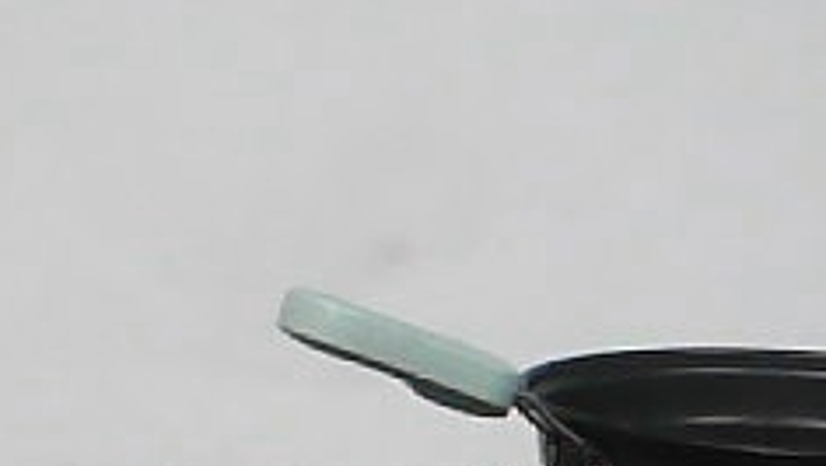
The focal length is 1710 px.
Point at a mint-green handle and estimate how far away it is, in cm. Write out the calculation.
Position in the image: (442, 369)
Edge pixels: (281, 305), (512, 397)
Apparent size = sqrt((512 - 281)**2 + (397 - 305)**2) = 249 px
Physical size ~ 5.9 cm
Depth = focal length * physical size / apparent size = 1710 * 5.9 / 249 = 40.5 cm
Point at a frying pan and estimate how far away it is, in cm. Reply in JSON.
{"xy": [785, 408], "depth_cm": 53.8}
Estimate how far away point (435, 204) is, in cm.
72.5
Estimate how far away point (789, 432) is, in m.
0.526
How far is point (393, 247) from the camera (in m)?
0.730
